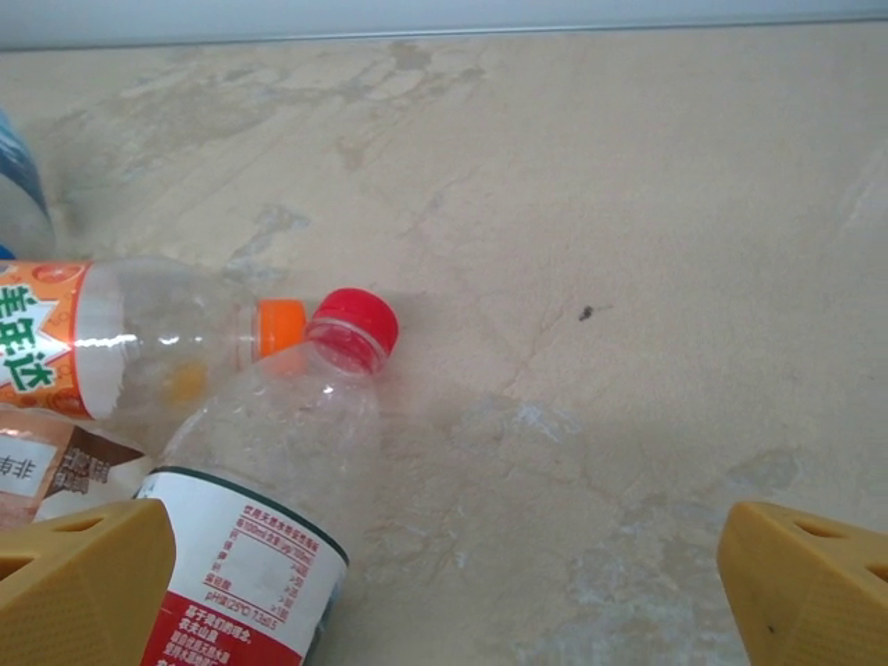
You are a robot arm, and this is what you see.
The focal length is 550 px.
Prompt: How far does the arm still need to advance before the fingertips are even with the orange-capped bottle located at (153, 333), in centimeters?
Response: 10.8 centimeters.

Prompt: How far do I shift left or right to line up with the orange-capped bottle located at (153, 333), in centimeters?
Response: 10.8 centimeters to the left.

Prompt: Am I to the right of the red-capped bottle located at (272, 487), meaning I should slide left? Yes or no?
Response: Yes.

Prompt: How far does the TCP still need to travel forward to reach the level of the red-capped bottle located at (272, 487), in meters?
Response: 0.036 meters.

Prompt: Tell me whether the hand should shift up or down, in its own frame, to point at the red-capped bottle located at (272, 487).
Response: Down.

